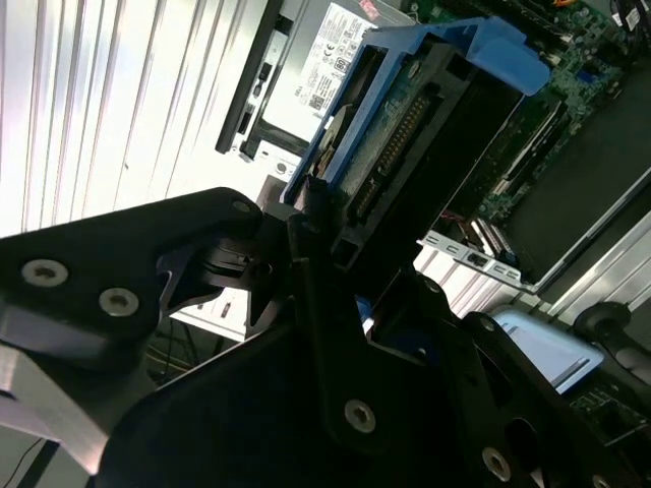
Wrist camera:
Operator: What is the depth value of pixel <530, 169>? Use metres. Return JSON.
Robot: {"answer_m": 0.49}
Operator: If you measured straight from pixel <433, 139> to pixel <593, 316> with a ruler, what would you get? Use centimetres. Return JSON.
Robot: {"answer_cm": 67}
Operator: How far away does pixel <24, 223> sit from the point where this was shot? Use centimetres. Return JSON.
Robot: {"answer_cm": 59}
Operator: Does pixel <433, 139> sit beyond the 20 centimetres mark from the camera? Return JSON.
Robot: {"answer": false}
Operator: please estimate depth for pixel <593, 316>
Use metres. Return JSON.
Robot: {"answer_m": 0.63}
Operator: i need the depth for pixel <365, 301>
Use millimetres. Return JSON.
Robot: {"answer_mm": 129}
